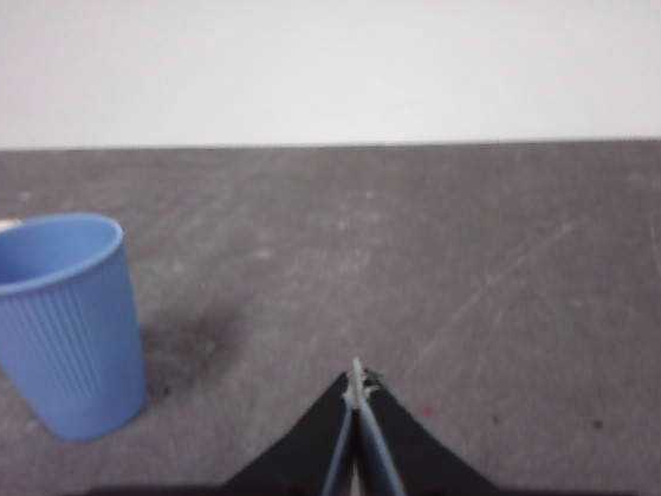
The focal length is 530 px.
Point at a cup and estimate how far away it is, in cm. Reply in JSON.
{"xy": [52, 308], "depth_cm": 24.6}
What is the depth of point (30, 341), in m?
0.25
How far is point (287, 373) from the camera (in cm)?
33.4
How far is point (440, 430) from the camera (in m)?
0.29
